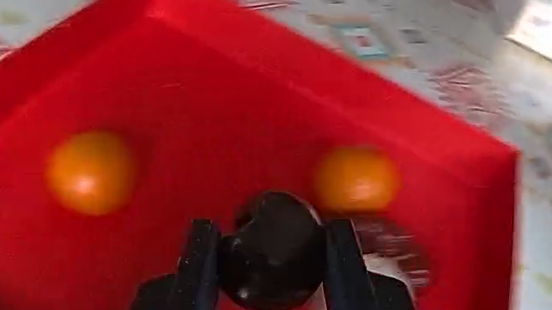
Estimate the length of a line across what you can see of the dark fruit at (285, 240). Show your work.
Physical span ≈ 2.7 cm
Edges: (243, 306), (308, 205)
Apparent span = √((308 − 243)² + (306 − 205)²) = 120 px
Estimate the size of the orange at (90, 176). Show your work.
Physical span ≈ 3.2 cm
Edges: (90, 131), (90, 215)
Apparent span = 215 − 131 = 84 px
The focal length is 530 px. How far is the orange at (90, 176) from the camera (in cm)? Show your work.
Depth = focal length × physical span ÷ apparent span = 530 × 3.2 ÷ 84 = 20.2 cm
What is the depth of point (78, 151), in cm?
18.7
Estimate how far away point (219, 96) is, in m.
0.28
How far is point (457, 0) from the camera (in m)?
0.50
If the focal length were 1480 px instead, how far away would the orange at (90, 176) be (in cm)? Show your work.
Depth = focal length × physical span ÷ apparent span = 1480 × 3.2 ÷ 84 = 56.4 cm
